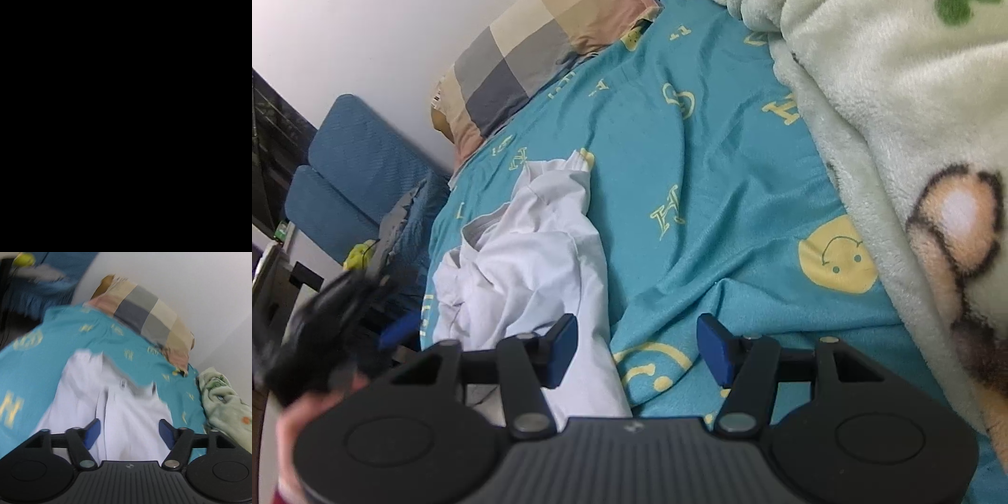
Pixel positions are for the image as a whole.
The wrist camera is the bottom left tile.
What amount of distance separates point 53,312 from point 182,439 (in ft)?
1.896

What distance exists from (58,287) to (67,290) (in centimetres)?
12.8

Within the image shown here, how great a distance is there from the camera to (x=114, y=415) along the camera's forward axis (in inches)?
10.42

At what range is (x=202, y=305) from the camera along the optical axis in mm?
957

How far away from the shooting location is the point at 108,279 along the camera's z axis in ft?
2.593

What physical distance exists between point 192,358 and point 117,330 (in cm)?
94.8

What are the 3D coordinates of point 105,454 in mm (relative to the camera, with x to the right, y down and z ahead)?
(-31, 115, 197)

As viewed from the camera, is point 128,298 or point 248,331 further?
point 248,331

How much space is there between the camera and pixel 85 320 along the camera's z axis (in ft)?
1.639

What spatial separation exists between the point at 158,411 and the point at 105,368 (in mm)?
172

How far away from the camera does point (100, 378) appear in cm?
31.8

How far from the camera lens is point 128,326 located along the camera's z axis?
71.0 centimetres

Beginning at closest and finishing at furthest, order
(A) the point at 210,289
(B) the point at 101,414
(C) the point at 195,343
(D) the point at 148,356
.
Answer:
(B) the point at 101,414
(D) the point at 148,356
(A) the point at 210,289
(C) the point at 195,343

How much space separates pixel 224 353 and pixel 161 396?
1006mm

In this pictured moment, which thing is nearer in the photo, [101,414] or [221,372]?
[101,414]

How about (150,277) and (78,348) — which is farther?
(150,277)

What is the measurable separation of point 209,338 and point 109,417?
4.134 feet

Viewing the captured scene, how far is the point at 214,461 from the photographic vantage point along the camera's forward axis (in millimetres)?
52

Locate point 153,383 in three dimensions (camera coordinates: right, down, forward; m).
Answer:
(0.075, 0.015, 0.391)

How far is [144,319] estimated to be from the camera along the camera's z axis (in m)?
0.758

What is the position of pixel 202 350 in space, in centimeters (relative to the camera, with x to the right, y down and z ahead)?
(71.2, -26.9, 121.0)

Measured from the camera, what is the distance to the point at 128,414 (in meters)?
0.288

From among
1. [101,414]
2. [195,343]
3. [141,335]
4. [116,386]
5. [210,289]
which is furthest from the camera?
[195,343]
